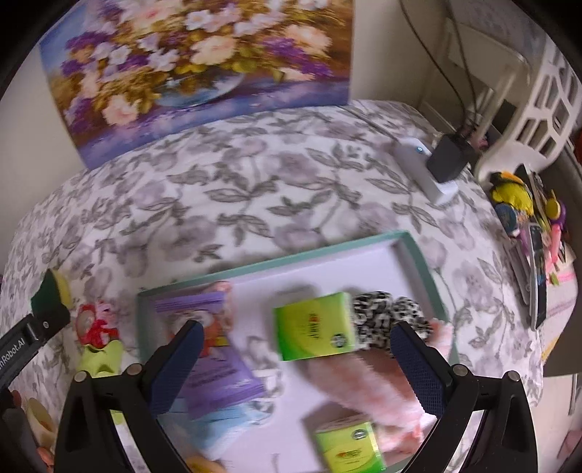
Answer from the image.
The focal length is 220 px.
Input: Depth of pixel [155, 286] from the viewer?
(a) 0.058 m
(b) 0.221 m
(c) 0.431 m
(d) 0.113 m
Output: (b)
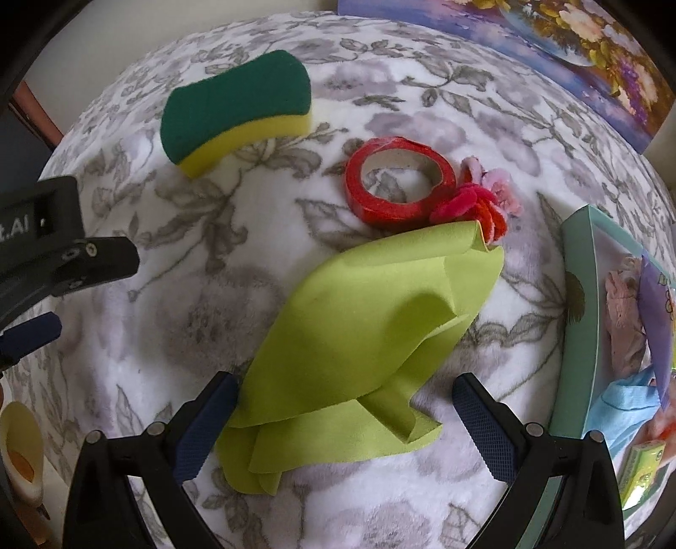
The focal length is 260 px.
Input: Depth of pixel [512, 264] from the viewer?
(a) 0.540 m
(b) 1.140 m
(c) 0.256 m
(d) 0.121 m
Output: (d)
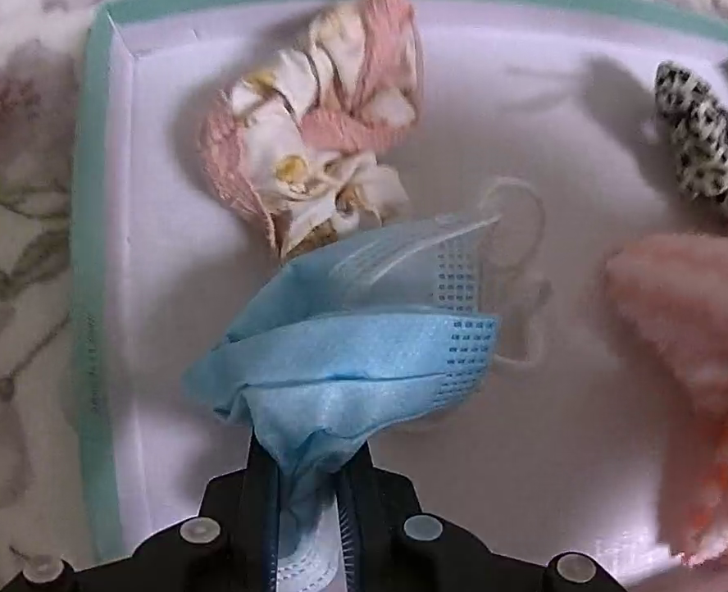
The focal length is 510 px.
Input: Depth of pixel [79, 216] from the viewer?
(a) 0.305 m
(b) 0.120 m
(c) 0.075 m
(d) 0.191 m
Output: (b)
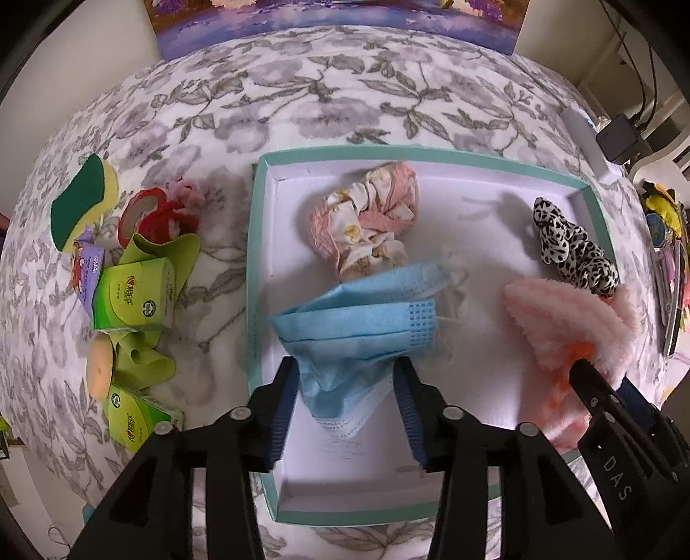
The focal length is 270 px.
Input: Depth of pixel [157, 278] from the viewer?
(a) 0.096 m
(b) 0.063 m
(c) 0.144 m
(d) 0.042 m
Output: (c)
